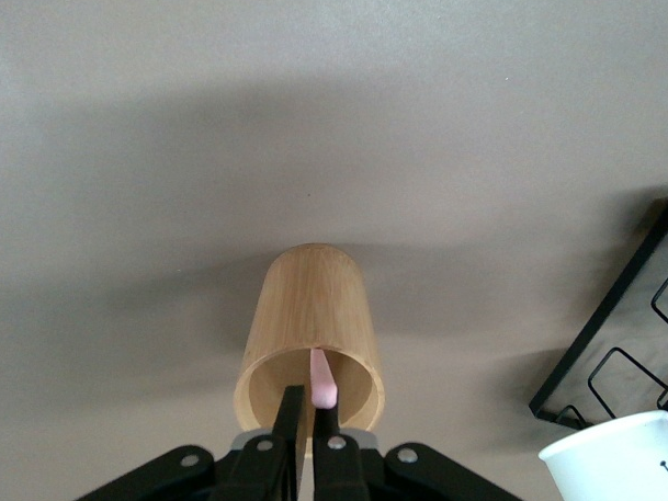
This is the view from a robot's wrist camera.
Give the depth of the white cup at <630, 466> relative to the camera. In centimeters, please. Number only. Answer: 26.7
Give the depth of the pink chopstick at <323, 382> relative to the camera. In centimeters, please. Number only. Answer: 16.0
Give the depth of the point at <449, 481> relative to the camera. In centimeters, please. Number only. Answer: 9.7
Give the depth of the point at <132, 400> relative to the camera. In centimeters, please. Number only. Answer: 39.4
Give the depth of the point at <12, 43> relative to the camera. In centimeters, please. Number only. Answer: 26.8
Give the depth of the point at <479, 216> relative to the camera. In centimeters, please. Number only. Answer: 32.0
